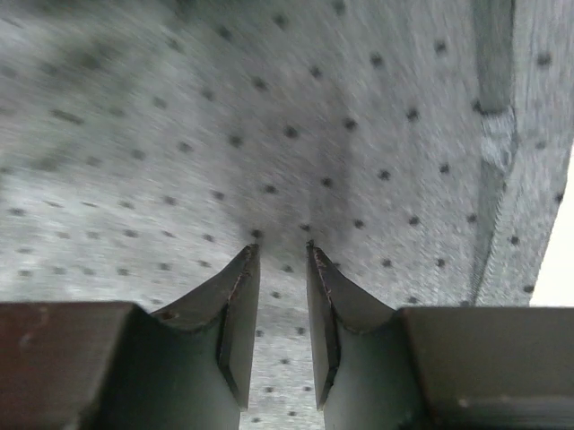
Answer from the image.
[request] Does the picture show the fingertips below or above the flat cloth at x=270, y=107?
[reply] below
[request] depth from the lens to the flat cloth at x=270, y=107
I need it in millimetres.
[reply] 125 millimeters
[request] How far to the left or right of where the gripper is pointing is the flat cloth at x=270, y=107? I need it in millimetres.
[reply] left by 4 millimeters
